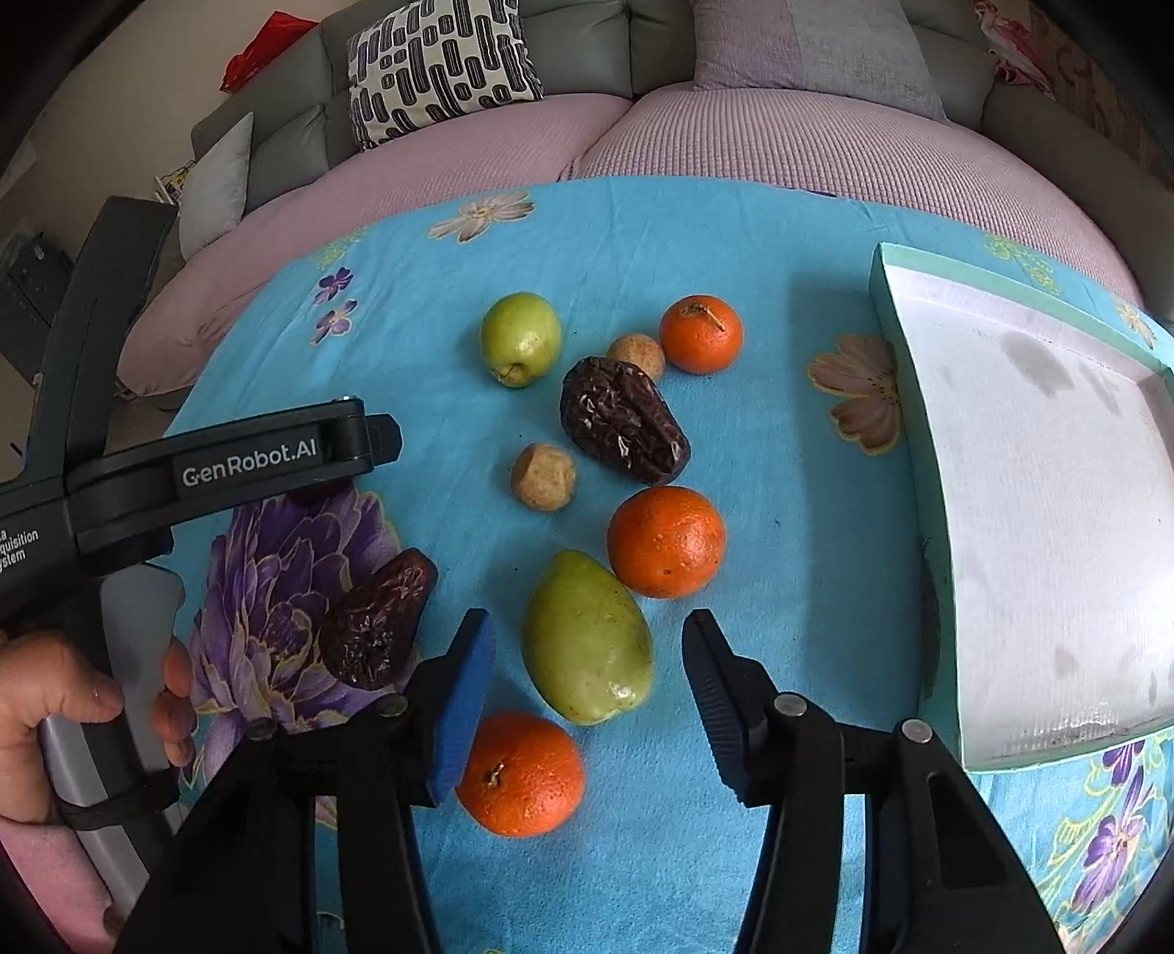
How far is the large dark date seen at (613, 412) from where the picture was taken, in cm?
Around 15.3 cm.

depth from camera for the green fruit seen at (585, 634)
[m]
Roughly 0.115 m.

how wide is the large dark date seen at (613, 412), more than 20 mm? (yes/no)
yes

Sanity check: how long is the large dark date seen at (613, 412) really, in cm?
Approximately 5.4 cm.

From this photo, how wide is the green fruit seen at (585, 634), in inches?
1.4 in

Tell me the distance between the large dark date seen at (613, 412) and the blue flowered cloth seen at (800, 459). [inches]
Roughly 2.9 in in a straight line.

